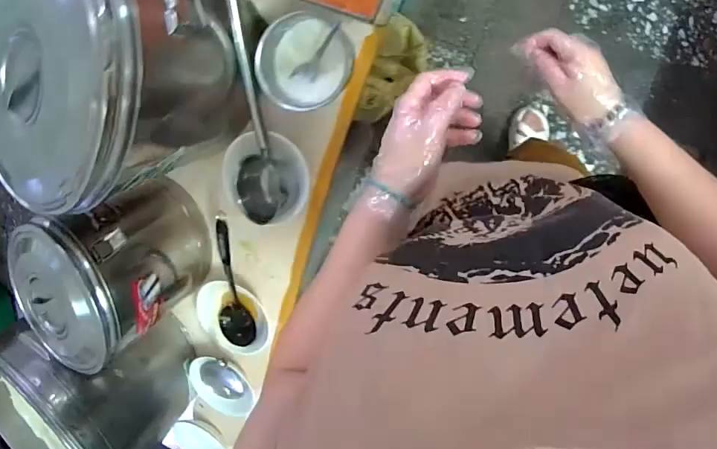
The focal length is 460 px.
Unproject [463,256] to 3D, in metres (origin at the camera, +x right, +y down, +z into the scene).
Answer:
(0.067, 0.021, 0.291)

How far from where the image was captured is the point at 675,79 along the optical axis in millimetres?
1142

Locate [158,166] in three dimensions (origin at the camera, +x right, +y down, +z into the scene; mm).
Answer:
(-305, -74, 639)

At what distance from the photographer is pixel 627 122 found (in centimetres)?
35.9

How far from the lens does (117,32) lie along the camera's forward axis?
435 mm

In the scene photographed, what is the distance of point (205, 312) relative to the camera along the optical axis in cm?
97.0

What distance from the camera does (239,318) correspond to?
0.969 metres

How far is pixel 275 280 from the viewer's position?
37.02 inches

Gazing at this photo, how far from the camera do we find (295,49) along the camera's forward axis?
764mm

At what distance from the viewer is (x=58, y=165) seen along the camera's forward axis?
482 millimetres

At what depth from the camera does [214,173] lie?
90.3 centimetres
